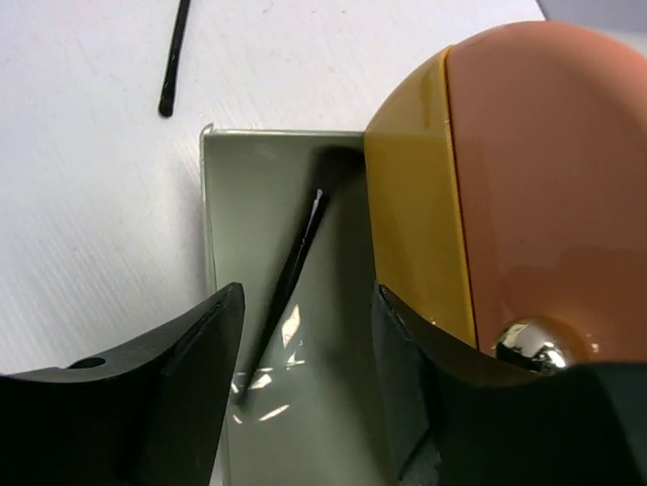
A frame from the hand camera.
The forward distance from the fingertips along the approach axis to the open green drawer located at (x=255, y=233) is 3 inches.
